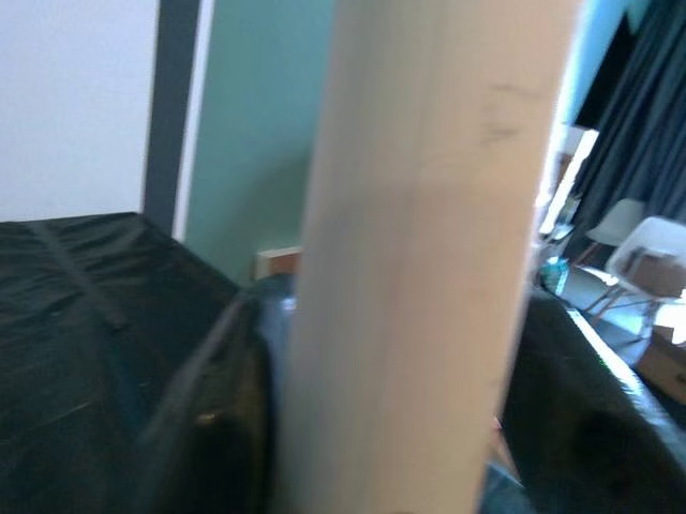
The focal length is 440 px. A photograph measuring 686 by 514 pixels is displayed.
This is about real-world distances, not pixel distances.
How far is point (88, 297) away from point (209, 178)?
0.450 metres

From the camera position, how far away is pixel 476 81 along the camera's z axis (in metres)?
0.054

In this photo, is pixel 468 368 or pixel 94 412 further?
pixel 94 412

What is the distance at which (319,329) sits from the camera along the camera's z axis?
2.38 inches

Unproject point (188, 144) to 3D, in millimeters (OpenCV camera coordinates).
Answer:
(-279, -199, 763)

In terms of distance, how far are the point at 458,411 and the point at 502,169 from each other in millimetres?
32

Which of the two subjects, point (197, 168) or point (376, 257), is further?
point (197, 168)

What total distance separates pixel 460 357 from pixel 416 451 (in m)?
0.014

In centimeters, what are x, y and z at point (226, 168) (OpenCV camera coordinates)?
(-24.1, -17.7, 87.1)

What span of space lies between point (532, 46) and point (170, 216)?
804 millimetres

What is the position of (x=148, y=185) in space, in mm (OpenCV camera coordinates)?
(-338, -122, 740)

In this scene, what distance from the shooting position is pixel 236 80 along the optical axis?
83.4cm

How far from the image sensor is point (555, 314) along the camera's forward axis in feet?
0.228

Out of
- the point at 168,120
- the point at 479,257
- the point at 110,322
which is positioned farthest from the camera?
the point at 168,120

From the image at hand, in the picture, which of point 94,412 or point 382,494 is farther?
point 94,412

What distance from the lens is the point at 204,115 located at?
810 mm

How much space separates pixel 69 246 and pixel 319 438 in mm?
579

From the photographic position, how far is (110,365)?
0.366m

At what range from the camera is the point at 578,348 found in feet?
0.211

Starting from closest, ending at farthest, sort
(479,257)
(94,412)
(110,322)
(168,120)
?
(479,257) < (94,412) < (110,322) < (168,120)

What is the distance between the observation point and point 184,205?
0.793 metres

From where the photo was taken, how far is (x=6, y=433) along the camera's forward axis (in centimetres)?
28.9
